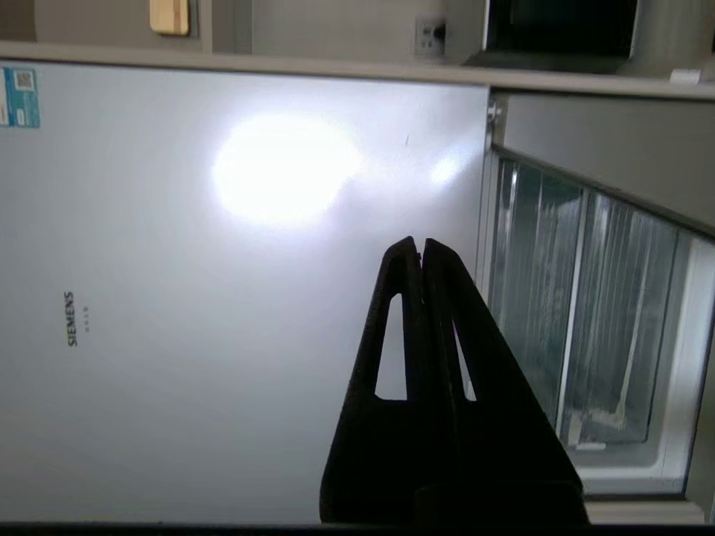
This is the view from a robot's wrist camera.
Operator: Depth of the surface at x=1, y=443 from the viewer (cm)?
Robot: 66.5 cm
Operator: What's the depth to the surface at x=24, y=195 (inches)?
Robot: 23.8 in
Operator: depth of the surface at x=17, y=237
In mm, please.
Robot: 614 mm
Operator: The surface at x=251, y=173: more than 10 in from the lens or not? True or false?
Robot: true
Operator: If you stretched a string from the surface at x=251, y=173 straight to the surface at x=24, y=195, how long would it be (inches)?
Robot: 10.9 in
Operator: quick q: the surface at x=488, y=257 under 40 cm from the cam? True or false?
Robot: false
